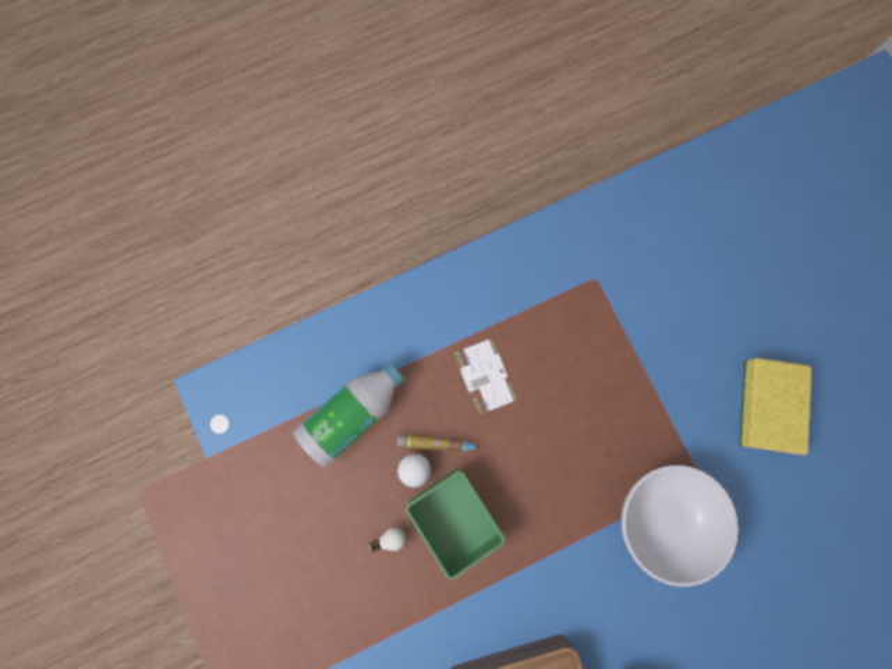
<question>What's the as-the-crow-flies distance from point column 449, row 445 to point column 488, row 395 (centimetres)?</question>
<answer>8.3cm</answer>
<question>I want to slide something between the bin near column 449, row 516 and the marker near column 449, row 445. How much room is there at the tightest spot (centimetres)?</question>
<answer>2.1cm</answer>
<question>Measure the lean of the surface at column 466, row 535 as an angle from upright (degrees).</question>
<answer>90°</answer>
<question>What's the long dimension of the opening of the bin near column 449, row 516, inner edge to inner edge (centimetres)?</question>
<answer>9.4cm</answer>
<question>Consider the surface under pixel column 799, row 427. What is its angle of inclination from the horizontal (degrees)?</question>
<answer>0°</answer>
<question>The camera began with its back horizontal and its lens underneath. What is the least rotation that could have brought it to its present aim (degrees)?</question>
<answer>9°</answer>
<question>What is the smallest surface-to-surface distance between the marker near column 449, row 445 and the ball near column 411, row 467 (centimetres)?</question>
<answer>0.9cm</answer>
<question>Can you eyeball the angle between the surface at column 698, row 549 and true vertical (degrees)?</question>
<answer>42°</answer>
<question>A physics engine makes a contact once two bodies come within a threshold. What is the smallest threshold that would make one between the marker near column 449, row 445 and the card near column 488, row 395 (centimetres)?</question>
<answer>3.9cm</answer>
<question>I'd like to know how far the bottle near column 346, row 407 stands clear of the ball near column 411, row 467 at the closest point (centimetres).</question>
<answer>5.6cm</answer>
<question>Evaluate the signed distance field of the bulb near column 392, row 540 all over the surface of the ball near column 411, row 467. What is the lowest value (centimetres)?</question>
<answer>5.3cm</answer>
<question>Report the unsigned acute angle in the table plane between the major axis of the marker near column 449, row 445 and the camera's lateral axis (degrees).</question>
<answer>5°</answer>
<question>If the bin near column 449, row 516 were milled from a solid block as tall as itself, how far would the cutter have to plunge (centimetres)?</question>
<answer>4.8cm</answer>
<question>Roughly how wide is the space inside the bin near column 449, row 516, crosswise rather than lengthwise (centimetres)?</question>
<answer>7.6cm</answer>
